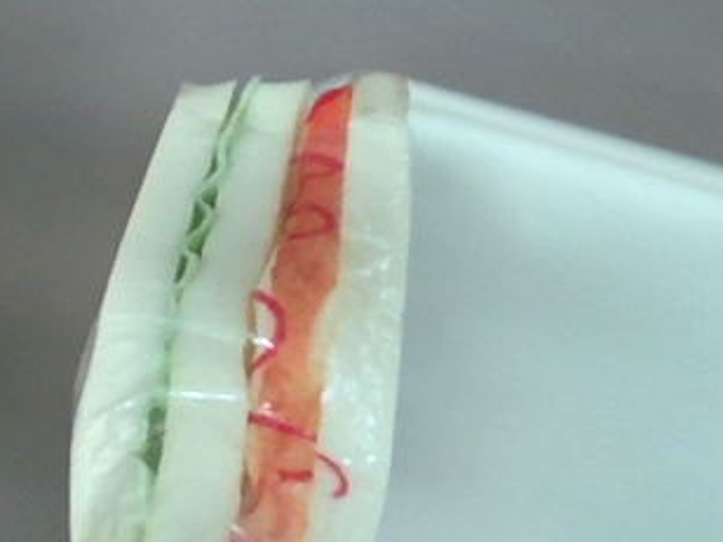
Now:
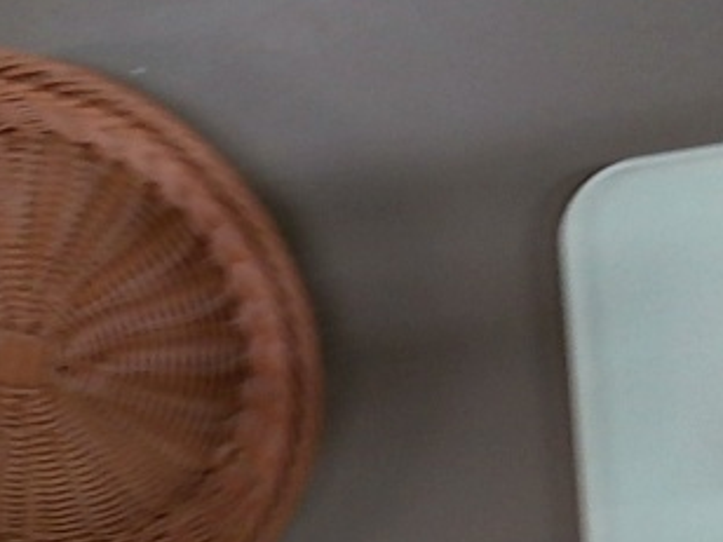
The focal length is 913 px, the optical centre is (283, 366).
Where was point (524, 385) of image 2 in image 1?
hidden
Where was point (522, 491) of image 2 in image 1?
hidden
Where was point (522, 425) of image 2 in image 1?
hidden
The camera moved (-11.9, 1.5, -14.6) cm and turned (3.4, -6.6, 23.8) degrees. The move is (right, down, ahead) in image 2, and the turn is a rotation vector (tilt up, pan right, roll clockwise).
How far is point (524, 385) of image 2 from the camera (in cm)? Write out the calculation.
In image 1: hidden, so can't triangulate
Estimated depth ≈ 46.3 cm
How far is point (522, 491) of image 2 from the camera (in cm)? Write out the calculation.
In image 1: hidden, so can't triangulate
Estimated depth ≈ 48.2 cm
